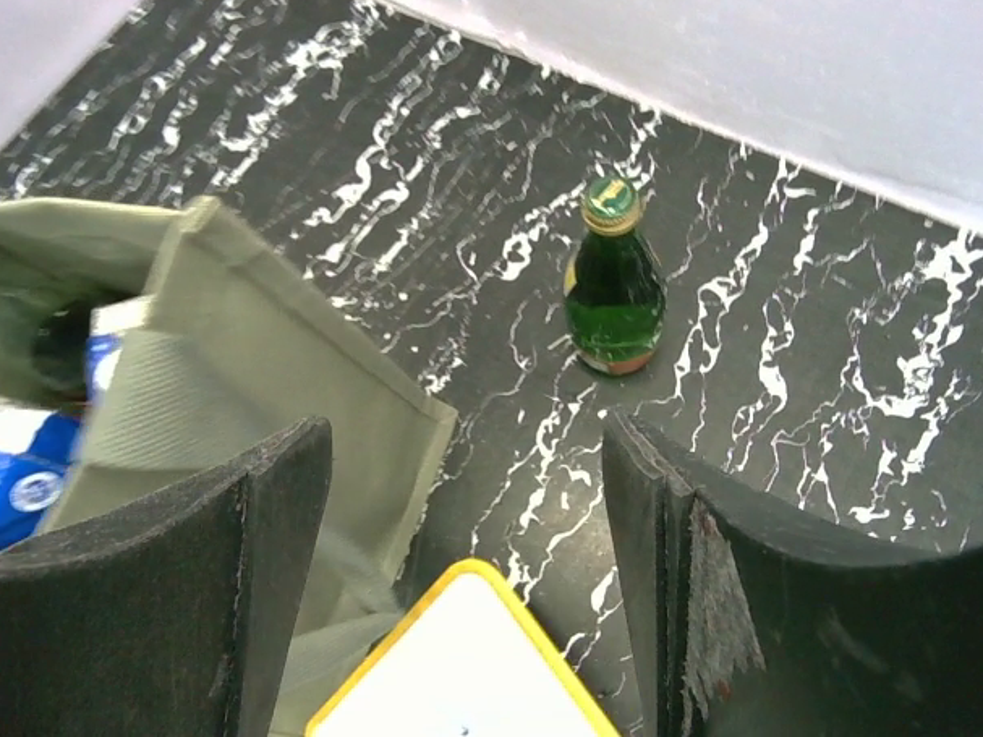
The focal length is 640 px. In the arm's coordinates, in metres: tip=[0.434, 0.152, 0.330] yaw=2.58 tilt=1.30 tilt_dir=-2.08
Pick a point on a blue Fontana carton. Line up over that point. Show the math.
Blue Fontana carton: at (26, 441)
Where the gripper would land: (567, 559)
Gap right in the image ≈ -0.210 m
Gap up in the image ≈ 0.030 m
Image right, in the arm's axes = (cos(yaw), sin(yaw)) = (cos(2.58), sin(2.58)) = (-0.846, 0.533)
Image up, in the arm's axes = (-sin(yaw), cos(yaw)) = (-0.533, -0.846)
Move = gap right × image right + gap up × image up = -0.210 × (-0.846, 0.533) + 0.030 × (-0.533, -0.846) = (0.162, -0.137) m
Target = tip + move = (0.434, 0.152) + (0.162, -0.137) = (0.596, 0.015) m
Distance to move = √(0.162² + (-0.137)²) = 0.212 m
Lined up before moving (within 0.02 m)? 0.212 ≥ 0.02, so no
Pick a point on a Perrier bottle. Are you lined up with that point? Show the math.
Perrier bottle: at (614, 282)
Where the gripper would land: (567, 559)
Gap right in the image ≈ 0.043 m
Gap up in the image ≈ 0.134 m
Image right, in the arm's axes = (cos(yaw), sin(yaw)) = (cos(2.58), sin(2.58)) = (-0.846, 0.533)
Image up, in the arm's axes = (-sin(yaw), cos(yaw)) = (-0.533, -0.846)
Move = gap right × image right + gap up × image up = 0.043 × (-0.846, 0.533) + 0.134 × (-0.533, -0.846) = (-0.108, -0.090) m
Target = tip + move = (0.434, 0.152) + (-0.108, -0.090) = (0.326, 0.062) m
Distance to move = √((-0.108)² + (-0.090)²) = 0.141 m
Lined up (within 0.02 m)? 0.141 ≥ 0.02, so no
